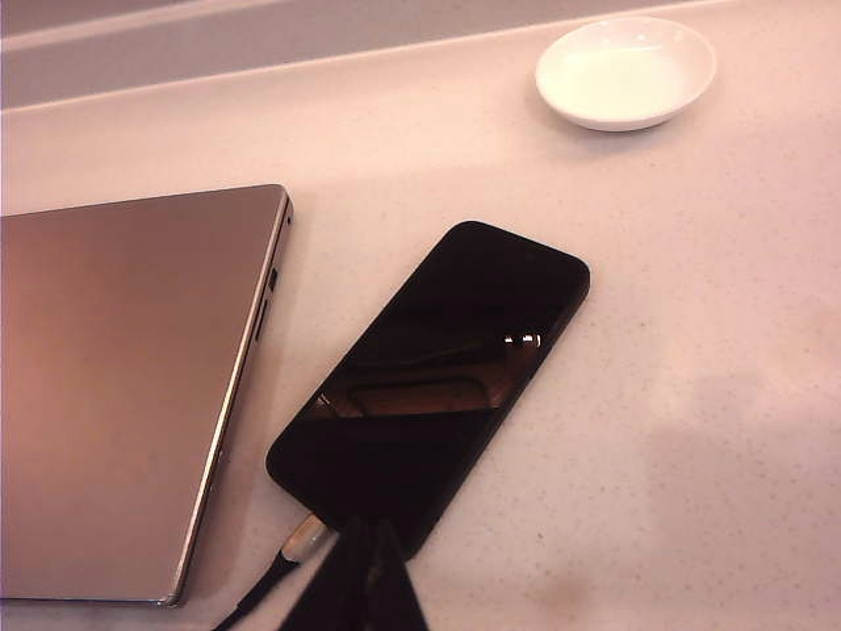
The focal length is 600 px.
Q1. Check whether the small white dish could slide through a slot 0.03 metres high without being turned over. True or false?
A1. True

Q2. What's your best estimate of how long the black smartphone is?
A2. My estimate is 0.162 metres.

